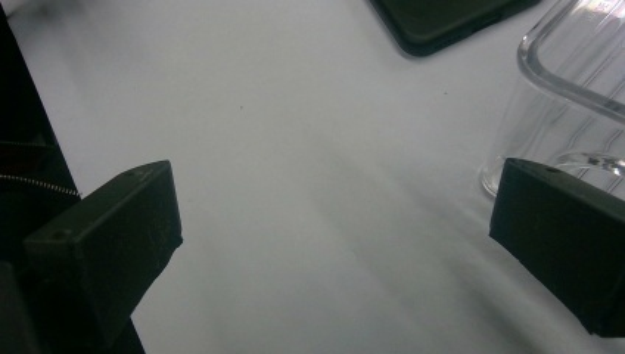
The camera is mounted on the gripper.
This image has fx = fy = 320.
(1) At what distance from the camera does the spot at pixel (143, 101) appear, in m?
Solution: 0.221 metres
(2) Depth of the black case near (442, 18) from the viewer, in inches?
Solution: 6.3 inches
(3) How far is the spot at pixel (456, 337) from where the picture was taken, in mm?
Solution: 115 millimetres
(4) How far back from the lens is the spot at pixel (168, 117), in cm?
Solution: 20.8 centimetres
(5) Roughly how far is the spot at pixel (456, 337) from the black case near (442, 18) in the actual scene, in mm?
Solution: 146 millimetres
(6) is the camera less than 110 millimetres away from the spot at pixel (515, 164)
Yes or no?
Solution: yes
